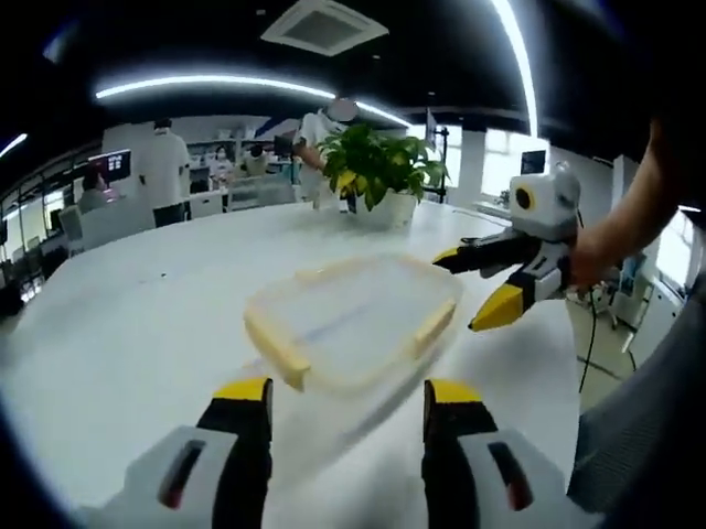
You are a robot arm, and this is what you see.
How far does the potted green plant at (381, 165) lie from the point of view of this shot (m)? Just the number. 0.578
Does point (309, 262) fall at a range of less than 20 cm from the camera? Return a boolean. false
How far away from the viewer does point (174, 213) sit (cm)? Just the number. 171.1
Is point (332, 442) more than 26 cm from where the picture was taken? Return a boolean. false
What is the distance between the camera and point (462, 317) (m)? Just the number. 0.272
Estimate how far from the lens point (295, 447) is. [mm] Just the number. 119
